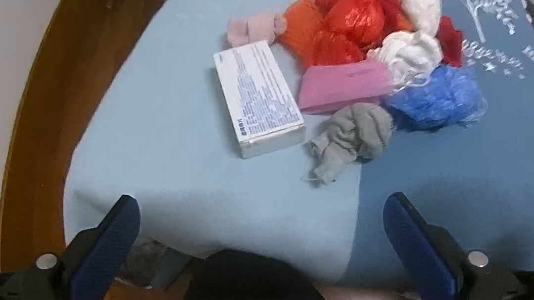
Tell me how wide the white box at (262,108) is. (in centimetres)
I'd estimate 5.5 centimetres.
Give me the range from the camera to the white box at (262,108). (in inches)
It's about 9.9 inches away.
